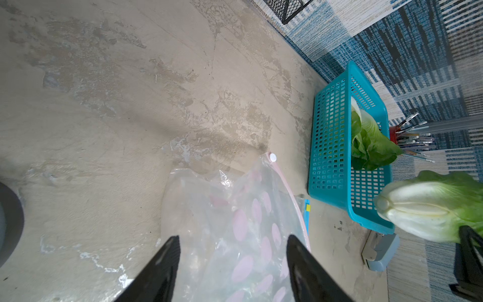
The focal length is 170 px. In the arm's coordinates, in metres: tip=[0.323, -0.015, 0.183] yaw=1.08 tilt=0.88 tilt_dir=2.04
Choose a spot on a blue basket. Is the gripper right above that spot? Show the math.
Blue basket: pixel (331, 175)
Spot straight below the gripper: (164, 209)
Gap right in the image ≈ 0.319 m
Gap up in the image ≈ 0.047 m
Image right, in the arm's axes = (cos(yaw), sin(yaw)) = (cos(1.08), sin(1.08)) = (0.471, 0.882)
Image up, in the arm's axes = (-sin(yaw), cos(yaw)) = (-0.882, 0.471)
Move = gap right × image right + gap up × image up = 0.319 × (0.471, 0.882) + 0.047 × (-0.882, 0.471) = (0.109, 0.303) m
Target = tip + move = (0.323, -0.015) + (0.109, 0.303) = (0.432, 0.288) m
Distance to move = √(0.109² + 0.303²) = 0.322 m
Lined up (within 0.02 m)? 0.322 ≥ 0.02, so no
